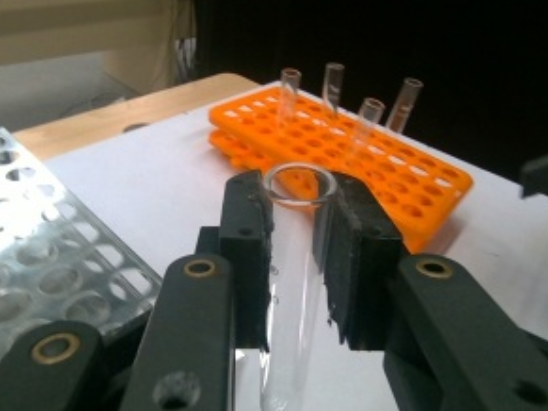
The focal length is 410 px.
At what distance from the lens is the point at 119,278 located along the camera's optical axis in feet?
0.644

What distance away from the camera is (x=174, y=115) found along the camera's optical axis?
0.534 meters

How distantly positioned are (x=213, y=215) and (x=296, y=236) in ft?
0.903

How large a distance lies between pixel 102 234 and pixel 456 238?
31.9 centimetres

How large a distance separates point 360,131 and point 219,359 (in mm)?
300

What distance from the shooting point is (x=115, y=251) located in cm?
21.0

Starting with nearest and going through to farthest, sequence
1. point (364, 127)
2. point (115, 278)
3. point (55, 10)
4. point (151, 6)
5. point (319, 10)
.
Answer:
point (115, 278)
point (364, 127)
point (319, 10)
point (55, 10)
point (151, 6)

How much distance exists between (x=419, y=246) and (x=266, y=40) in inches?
49.35

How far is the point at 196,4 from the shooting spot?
4.549ft

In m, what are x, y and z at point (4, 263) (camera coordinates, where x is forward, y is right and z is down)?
(0.189, -0.131, 0.028)

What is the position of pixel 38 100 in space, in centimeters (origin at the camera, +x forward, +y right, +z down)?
(186.5, -112.5, -50.0)

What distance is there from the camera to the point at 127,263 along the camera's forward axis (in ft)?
0.673

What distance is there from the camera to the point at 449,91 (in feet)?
3.450

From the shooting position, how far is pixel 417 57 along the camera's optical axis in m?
1.080

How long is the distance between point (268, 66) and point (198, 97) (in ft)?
3.062

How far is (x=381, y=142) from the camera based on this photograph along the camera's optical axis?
1.391ft

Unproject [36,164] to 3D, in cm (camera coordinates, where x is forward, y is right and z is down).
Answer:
(25.4, -15.4, -2.6)

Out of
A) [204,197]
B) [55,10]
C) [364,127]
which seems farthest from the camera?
[55,10]

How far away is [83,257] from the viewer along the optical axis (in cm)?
20.2

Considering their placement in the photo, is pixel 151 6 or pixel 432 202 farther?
pixel 151 6

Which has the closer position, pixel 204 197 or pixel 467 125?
pixel 204 197

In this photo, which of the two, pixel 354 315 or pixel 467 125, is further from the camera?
pixel 467 125

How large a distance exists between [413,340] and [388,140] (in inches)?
14.69
